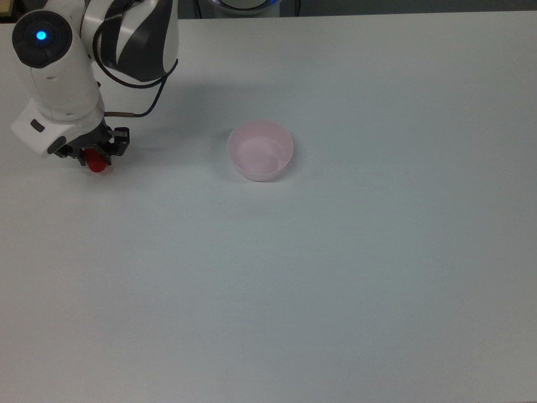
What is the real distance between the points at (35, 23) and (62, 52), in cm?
4.5
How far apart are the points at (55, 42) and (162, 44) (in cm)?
12.9
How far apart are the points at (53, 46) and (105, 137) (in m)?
0.244
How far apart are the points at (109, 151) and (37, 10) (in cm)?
31.3
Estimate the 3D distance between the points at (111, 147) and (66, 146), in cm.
7.4
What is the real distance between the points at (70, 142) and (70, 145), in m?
0.009
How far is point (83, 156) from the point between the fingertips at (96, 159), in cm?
2.2
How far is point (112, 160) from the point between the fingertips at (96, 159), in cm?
3.3
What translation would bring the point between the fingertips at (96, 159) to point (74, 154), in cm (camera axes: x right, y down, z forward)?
-1.6, -0.4, -5.7
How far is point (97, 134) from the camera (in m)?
0.783
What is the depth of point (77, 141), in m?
0.771
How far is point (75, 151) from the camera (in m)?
0.847
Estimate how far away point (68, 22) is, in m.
0.602
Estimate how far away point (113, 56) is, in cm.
67.0
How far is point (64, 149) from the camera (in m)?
0.866
